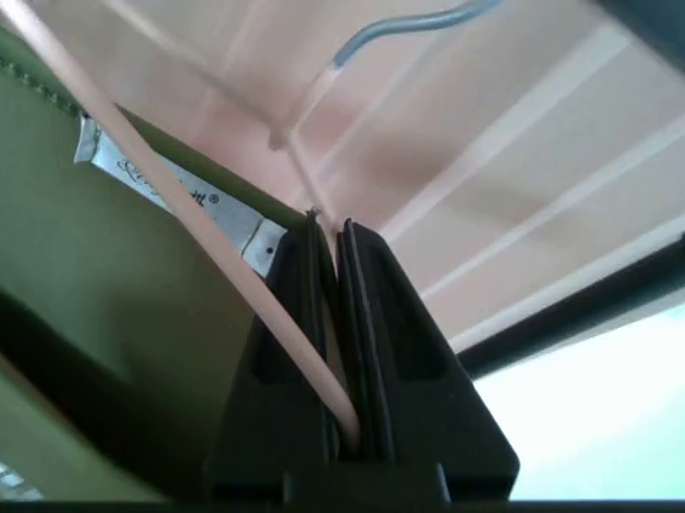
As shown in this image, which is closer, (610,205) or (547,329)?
(547,329)

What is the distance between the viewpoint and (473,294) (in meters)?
0.772

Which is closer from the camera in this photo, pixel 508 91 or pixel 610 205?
pixel 508 91

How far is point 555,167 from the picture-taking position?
53.2 centimetres

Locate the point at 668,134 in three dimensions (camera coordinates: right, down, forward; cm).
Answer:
(33.2, -12.5, 50.4)

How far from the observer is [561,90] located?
44.2cm

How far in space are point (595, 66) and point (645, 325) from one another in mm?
616

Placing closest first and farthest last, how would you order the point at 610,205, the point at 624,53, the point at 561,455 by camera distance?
the point at 624,53 → the point at 610,205 → the point at 561,455

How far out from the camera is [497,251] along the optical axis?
670mm

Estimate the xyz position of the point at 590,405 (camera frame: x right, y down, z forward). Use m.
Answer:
(0.465, 0.283, 0.916)

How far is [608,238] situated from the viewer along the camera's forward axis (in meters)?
0.667

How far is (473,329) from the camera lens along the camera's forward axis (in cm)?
89.0

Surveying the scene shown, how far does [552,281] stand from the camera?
76.3 cm

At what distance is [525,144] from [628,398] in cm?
62.3

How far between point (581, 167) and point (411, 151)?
0.639 feet

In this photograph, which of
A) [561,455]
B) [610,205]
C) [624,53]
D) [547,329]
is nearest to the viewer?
[547,329]

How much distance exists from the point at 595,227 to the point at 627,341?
0.379 metres

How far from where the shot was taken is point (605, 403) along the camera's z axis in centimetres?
91.2

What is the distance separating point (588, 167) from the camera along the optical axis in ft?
1.761

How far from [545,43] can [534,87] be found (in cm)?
4.3

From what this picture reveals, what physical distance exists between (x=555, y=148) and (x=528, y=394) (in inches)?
25.53

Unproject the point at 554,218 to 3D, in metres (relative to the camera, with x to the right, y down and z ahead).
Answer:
(0.268, -0.048, 0.615)

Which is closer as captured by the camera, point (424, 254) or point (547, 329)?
point (547, 329)
